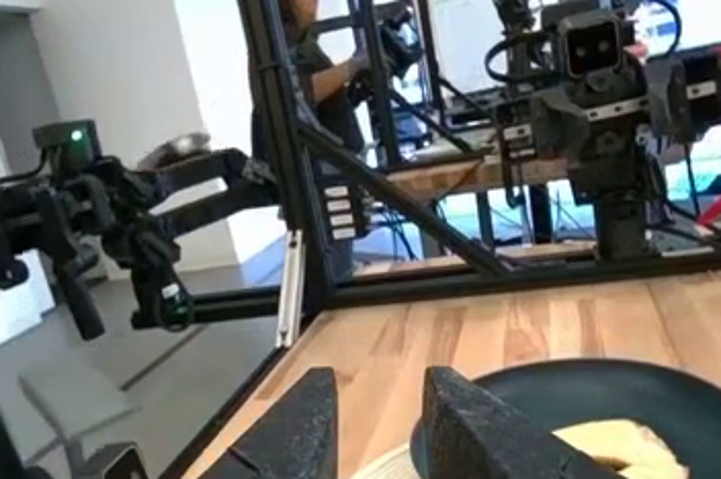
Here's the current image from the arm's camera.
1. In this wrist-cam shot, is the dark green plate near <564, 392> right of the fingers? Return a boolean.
true
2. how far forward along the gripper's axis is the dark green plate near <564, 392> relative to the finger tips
about 32.3 centimetres
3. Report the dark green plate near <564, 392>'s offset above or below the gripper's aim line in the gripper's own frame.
down: 17.4 centimetres
